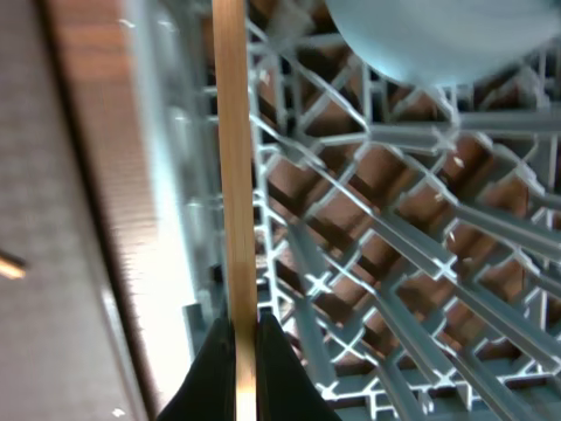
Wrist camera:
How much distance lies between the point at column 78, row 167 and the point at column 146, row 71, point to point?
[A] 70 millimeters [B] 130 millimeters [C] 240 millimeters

[B] 130 millimeters

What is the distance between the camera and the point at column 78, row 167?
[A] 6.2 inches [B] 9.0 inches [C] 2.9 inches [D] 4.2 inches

[B] 9.0 inches

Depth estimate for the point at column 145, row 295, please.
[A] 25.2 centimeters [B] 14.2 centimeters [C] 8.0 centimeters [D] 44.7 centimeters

[A] 25.2 centimeters

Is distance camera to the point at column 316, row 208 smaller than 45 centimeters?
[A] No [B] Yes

[B] Yes

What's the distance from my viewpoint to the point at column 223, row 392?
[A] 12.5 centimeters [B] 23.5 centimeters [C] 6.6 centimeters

[C] 6.6 centimeters

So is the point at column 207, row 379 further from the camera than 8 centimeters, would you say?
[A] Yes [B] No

[B] No

